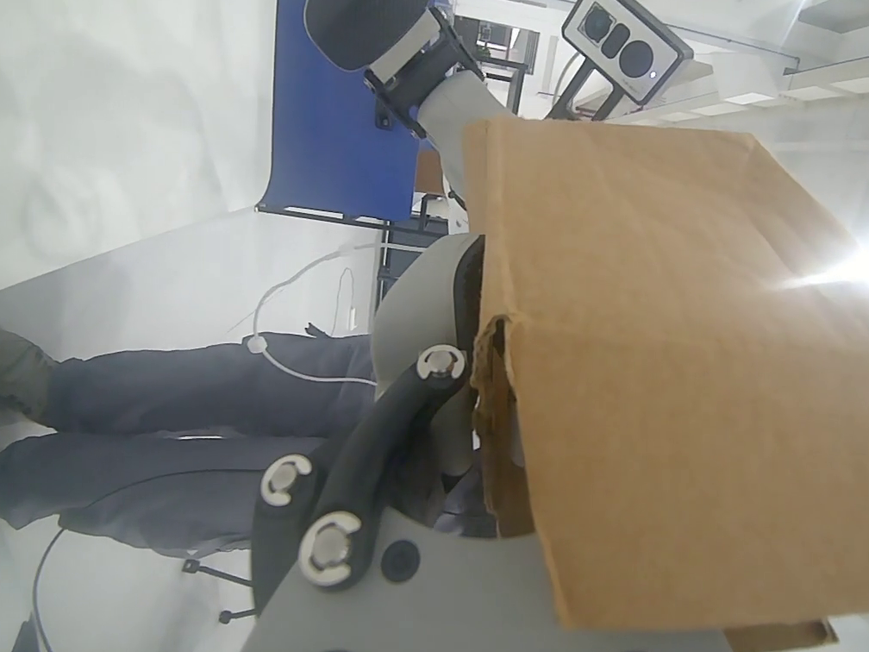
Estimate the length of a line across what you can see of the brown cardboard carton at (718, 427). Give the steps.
True span ≈ 12.1 cm
Edge pixels: (677, 129), (749, 651)
Span in the image = √((749 − 677)² + (651 − 129)²) = 527 px
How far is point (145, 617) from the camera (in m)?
1.280
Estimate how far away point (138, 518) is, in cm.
65.2
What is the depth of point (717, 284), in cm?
8.3
